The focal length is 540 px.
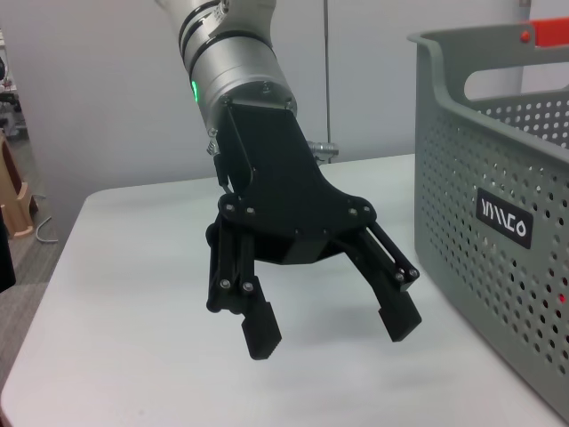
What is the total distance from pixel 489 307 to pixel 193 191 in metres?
0.420

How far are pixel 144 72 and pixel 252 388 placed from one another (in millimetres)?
486

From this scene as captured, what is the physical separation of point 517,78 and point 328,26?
0.277 meters

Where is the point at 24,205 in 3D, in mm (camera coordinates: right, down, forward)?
(-1152, -51, 2363)

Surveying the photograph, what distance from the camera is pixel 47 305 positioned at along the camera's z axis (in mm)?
470

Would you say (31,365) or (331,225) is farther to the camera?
(31,365)

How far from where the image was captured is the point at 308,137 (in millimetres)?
774

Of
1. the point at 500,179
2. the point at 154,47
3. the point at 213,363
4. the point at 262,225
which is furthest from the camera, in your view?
the point at 154,47

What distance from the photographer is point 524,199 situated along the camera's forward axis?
311mm

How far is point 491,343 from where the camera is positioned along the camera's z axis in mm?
371

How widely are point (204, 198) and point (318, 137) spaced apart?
21.0 cm

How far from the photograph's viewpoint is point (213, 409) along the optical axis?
344 millimetres

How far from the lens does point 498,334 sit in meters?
0.359

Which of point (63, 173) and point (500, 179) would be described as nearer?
point (500, 179)

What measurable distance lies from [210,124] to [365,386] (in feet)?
0.642

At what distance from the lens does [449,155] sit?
0.387m

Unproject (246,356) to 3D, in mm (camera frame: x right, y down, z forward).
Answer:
(-31, 101, 389)

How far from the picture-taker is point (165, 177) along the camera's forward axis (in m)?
0.761

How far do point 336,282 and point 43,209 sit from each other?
7.705 feet

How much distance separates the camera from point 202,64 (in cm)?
34.5

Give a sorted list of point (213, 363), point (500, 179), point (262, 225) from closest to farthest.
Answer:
1. point (262, 225)
2. point (500, 179)
3. point (213, 363)

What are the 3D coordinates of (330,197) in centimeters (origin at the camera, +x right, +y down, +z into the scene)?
(2.2, -1.1, 29.5)

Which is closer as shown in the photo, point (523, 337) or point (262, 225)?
point (262, 225)
